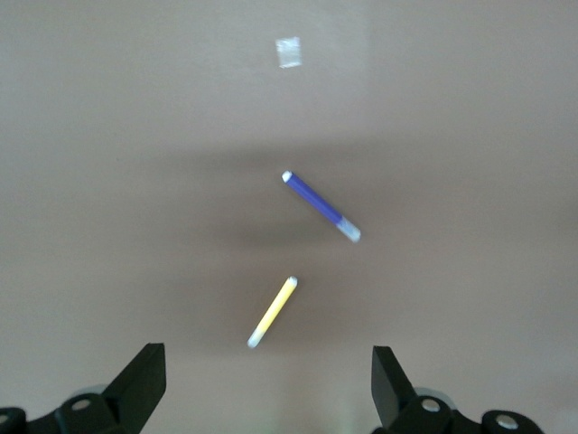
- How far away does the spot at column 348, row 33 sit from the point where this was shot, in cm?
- Maybe 39.6 cm.
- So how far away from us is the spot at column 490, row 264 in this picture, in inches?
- Somewhere near 19.8 in.
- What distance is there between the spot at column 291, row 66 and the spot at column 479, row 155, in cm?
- Just about 26.3 cm.
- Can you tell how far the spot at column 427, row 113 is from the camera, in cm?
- It's roughly 42.8 cm from the lens.
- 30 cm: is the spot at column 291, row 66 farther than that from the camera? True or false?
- True.
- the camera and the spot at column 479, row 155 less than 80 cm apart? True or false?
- True.
